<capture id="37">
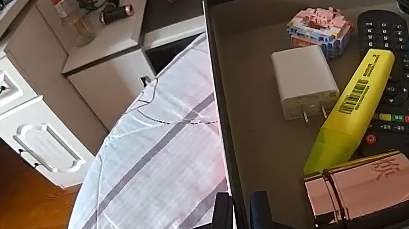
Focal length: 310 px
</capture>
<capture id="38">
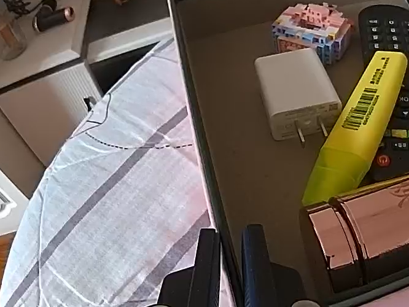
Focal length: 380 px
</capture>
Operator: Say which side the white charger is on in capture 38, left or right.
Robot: right
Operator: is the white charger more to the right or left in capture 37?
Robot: right
